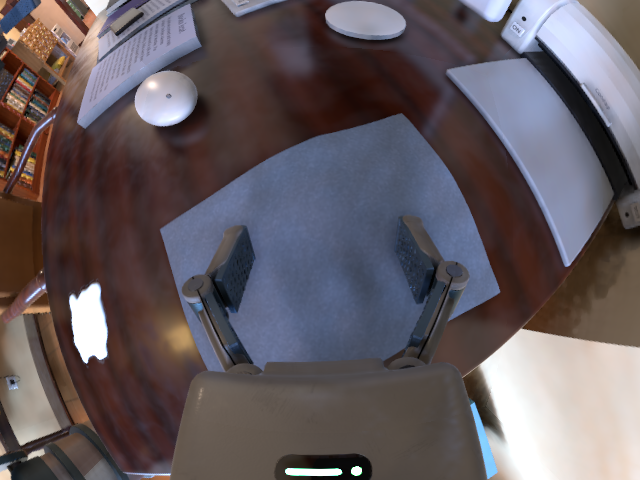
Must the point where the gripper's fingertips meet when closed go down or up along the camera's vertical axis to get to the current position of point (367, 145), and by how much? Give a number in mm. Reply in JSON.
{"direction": "up", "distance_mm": 71}

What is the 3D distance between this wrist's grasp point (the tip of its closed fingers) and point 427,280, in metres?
0.060

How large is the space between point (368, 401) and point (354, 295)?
0.356ft

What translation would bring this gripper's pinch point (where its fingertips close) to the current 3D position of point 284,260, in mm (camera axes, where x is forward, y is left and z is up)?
(23, 25, -12)

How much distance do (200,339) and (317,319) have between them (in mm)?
86

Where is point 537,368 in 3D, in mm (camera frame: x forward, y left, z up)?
(199, -284, -168)

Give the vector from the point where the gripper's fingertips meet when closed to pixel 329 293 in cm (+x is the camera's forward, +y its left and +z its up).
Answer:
(1.8, -0.4, -3.3)

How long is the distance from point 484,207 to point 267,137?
0.178 meters

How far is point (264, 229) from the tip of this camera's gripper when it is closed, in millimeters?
49

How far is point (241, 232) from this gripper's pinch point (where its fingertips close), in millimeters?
45

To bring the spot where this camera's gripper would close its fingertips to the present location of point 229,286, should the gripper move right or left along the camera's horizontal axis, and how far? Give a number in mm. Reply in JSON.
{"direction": "left", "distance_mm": 43}

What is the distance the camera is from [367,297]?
0.500ft

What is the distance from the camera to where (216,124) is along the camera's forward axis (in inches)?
7.21

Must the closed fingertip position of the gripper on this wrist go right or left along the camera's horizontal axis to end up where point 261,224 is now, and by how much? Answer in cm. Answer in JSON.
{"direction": "left", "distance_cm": 4.2}

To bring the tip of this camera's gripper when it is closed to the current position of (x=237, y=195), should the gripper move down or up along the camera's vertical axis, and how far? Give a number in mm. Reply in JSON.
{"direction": "up", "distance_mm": 33}

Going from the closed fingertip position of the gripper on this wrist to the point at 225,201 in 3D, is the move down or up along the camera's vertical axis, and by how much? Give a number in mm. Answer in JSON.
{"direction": "up", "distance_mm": 29}

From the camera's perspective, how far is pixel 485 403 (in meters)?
0.396

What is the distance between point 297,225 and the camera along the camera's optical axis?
0.163 metres

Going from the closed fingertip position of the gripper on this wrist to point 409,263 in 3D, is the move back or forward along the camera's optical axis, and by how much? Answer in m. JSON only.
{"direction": "back", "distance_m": 0.018}

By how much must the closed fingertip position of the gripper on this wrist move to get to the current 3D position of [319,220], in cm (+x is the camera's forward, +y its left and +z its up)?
(2.7, 0.2, 1.4)
